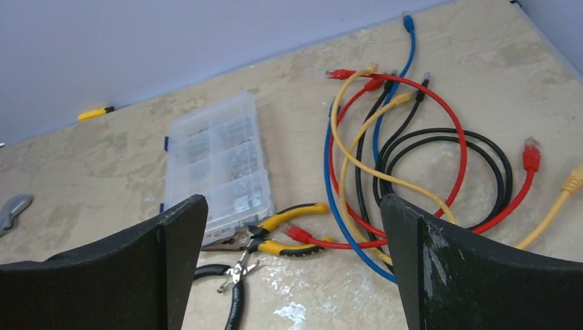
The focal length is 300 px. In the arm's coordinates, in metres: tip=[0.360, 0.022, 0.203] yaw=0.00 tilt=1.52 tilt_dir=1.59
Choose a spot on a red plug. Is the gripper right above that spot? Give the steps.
Red plug: at (531, 154)
Spot straight below the gripper: (360, 315)
Error right in the image ~ 0.191 m
Error up in the image ~ 0.121 m
Image right, in the arm's axes = (cos(yaw), sin(yaw)) = (cos(0.00), sin(0.00)) = (1.000, 0.000)
Image up, in the arm's axes = (-sin(yaw), cos(yaw)) = (0.000, 1.000)
Move = error right * image right + error up * image up = 0.191 * (1.000, 0.000) + 0.121 * (0.000, 1.000) = (0.191, 0.121) m
Target = tip + move = (0.360, 0.022) + (0.191, 0.121) = (0.551, 0.143) m
Length of the move = sqrt(0.191**2 + 0.121**2) = 0.226 m
Lined up (within 0.02 m)? 0.226 >= 0.02, so no
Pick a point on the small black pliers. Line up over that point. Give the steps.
Small black pliers: at (215, 269)
Spot straight below the gripper: (360, 315)
Error right in the image ~ -0.153 m
Error up in the image ~ 0.057 m
Image right, in the arm's axes = (cos(yaw), sin(yaw)) = (cos(0.00), sin(0.00)) = (1.000, 0.000)
Image up, in the arm's axes = (-sin(yaw), cos(yaw)) = (0.000, 1.000)
Move = error right * image right + error up * image up = -0.153 * (1.000, 0.000) + 0.057 * (0.000, 1.000) = (-0.153, 0.057) m
Target = tip + move = (0.360, 0.022) + (-0.153, 0.057) = (0.207, 0.079) m
Length of the move = sqrt((-0.153)**2 + 0.057**2) = 0.163 m
Already lined up (within 0.02 m)? 0.163 >= 0.02, so no
